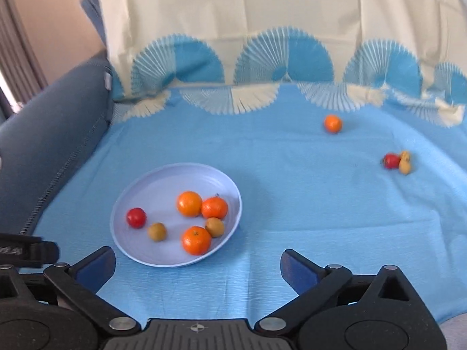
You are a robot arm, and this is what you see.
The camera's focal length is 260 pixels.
Prompt: Would it be wrong to call the pale lilac plate at column 167, row 177 the smaller one compared with the red fruit at column 137, row 217?
Response: yes

Prompt: Should the camera pan right to bring the lone orange at column 333, row 123 to the centre of the shot?
Response: yes

Prompt: To switch this shot from landscape to portrait, suppose you rotate it a quarter turn to the left, counterclockwise. Would the small yellow-brown fruit at column 157, row 232 then sit below or above the lone orange at column 333, row 123?
Response: below

Prompt: Could the robot's hand more easily wrap fully around the pale lilac plate at column 167, row 177 than around the red fruit at column 137, row 217?
Response: no

